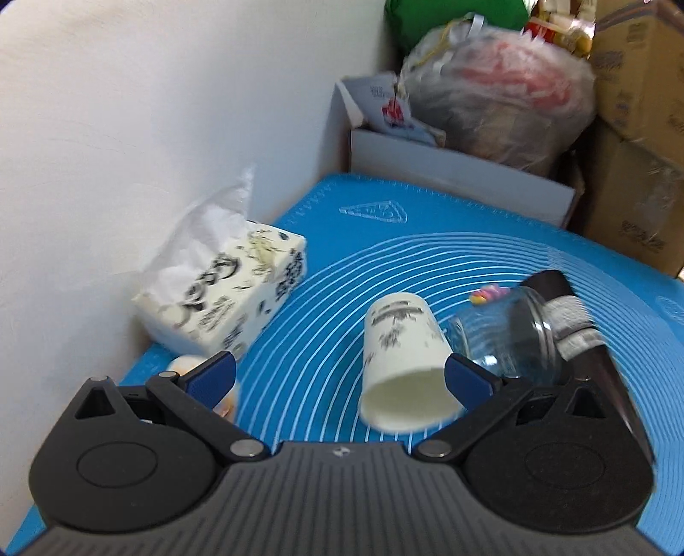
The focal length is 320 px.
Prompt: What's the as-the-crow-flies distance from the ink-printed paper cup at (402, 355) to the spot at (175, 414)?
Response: They're about 12.6 cm apart.

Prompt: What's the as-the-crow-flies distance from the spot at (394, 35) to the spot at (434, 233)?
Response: They're about 50.6 cm apart.

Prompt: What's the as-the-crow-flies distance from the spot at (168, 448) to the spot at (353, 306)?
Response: They're about 23.1 cm apart.

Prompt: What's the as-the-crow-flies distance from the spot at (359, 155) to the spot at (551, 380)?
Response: They're about 44.1 cm apart.

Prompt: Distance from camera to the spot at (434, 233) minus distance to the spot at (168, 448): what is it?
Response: Looks like 31.4 cm.

